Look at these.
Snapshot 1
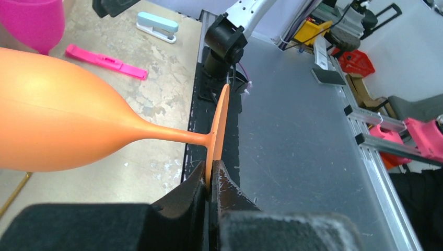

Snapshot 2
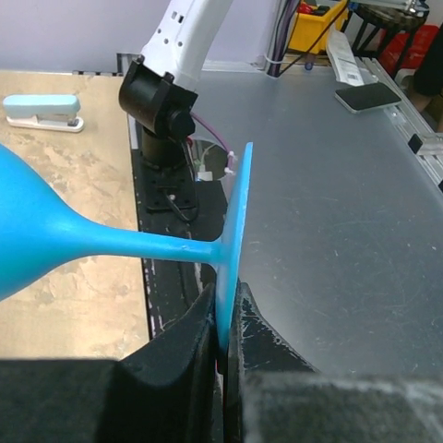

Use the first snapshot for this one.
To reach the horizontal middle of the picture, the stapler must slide right.
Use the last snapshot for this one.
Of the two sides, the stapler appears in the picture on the left.
